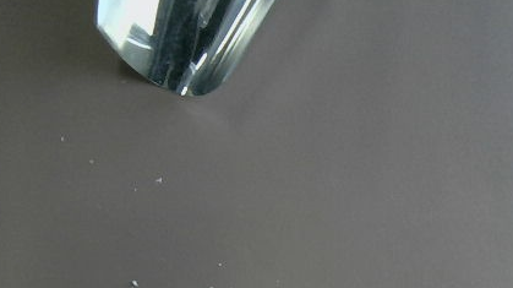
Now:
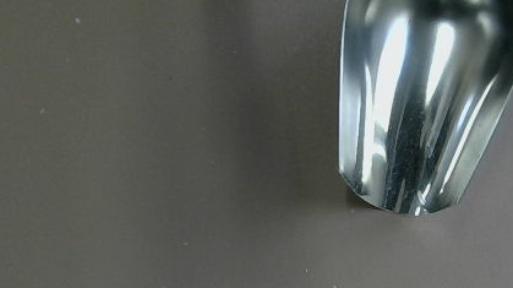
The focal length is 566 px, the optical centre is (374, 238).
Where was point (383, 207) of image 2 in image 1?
[152, 80]
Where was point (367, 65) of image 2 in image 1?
out of view
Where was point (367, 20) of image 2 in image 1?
out of view
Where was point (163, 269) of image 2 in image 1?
out of view
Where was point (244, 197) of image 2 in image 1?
[4, 47]
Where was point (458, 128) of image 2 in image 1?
out of view
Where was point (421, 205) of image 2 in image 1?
[192, 82]
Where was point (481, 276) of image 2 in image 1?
[255, 175]
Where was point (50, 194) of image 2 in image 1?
out of view
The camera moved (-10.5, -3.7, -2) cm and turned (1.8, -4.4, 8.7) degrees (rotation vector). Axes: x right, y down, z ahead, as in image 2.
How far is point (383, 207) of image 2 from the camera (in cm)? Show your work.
In image 1: (152, 80)
Lens distortion: small
Corrected for the turn = (152, 80) rotated by (-1.8, 4.4, -8.7) degrees = (183, 134)
Parallax in x = 183 − 383 = -200 px
Pixels from centre = 183 − 374 = -191 px
Depth = (focal length × move right − pixels from centre × move ahead) ÷ parallax = (566 × (-10.5) − (-191) × (-2)) ÷ (-200) = (-5943 − 382) ÷ (-200) = -6325 ÷ (-200) = 31.6 cm
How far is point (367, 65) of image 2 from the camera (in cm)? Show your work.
In image 1: out of view, so can't triangulate
Depth by eye ≈ 29.6 cm
